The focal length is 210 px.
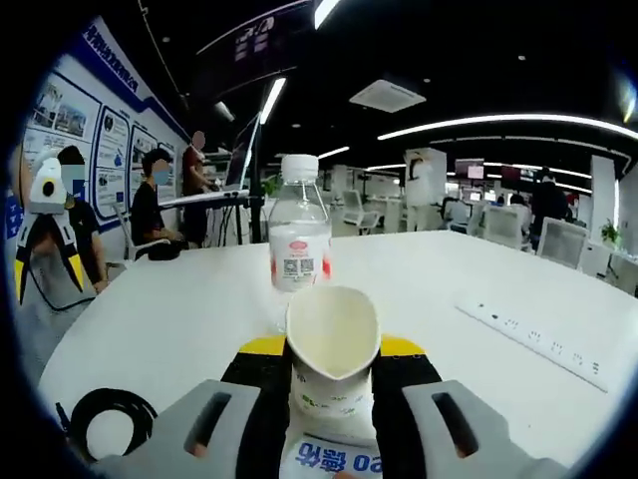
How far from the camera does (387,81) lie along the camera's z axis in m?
2.120

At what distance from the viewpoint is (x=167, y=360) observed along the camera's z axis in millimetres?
135

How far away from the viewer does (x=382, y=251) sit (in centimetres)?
51.8

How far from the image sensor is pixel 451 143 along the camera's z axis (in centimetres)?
449.4

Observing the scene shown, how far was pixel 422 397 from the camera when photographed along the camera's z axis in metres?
0.049

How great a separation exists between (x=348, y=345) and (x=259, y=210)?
73.3 centimetres

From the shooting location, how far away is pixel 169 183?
10.301 feet

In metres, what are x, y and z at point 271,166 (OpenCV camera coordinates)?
(-1.537, -2.086, 5.227)

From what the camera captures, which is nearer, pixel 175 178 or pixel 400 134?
pixel 175 178

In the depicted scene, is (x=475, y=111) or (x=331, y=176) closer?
(x=475, y=111)

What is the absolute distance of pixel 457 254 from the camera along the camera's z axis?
1.631 feet

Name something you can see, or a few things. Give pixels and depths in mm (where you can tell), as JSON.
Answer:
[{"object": "water bottle", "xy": [298, 250]}, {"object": "cup", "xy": [332, 344], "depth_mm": 89}]

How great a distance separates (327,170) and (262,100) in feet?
16.339

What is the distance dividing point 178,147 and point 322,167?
12.130 ft

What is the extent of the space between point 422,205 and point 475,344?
10.534 ft

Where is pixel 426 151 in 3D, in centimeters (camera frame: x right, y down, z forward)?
(242.5, -232.0, 450.1)

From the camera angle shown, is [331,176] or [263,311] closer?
[263,311]

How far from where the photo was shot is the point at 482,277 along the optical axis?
34.5 cm
